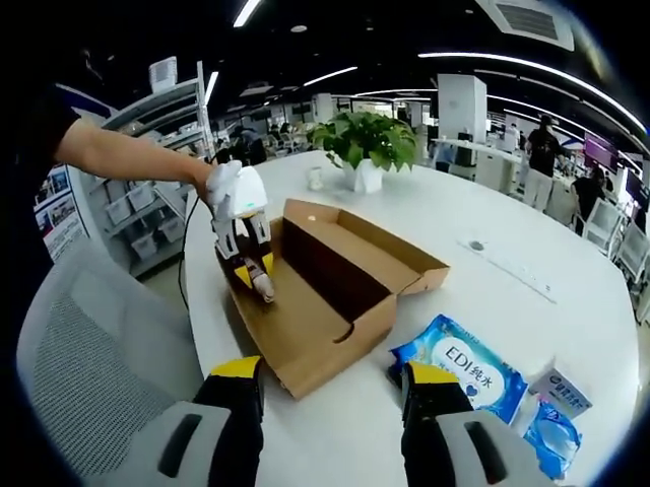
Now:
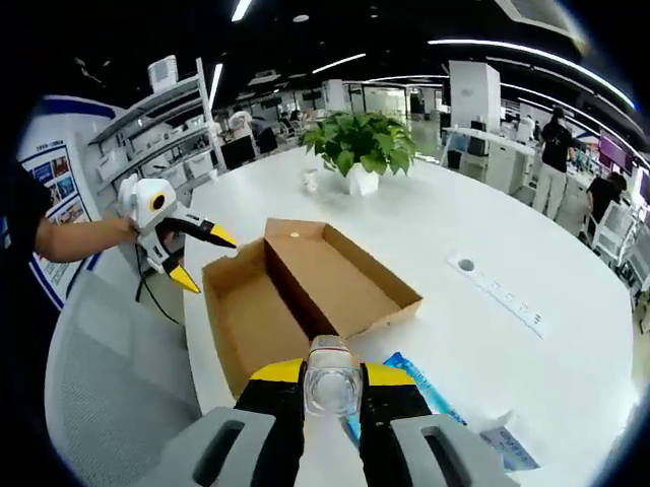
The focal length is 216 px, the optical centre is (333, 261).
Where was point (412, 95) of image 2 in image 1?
[400, 109]
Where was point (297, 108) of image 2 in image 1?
[286, 121]
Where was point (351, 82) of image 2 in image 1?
[340, 96]
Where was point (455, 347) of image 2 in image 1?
[484, 312]
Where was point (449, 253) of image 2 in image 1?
[459, 236]
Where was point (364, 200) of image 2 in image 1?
[369, 196]
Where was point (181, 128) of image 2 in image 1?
[174, 134]
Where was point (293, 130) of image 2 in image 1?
[282, 143]
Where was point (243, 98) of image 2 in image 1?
[233, 111]
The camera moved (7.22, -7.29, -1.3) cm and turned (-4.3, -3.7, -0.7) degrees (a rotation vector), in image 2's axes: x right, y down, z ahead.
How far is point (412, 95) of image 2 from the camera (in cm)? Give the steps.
Same point in image 1: (400, 109)
Lens distortion: too large to triangulate
Estimated depth ≈ 448.9 cm
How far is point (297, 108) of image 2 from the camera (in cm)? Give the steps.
Same point in image 1: (286, 121)
Lens distortion: too large to triangulate
Estimated depth ≈ 531.8 cm
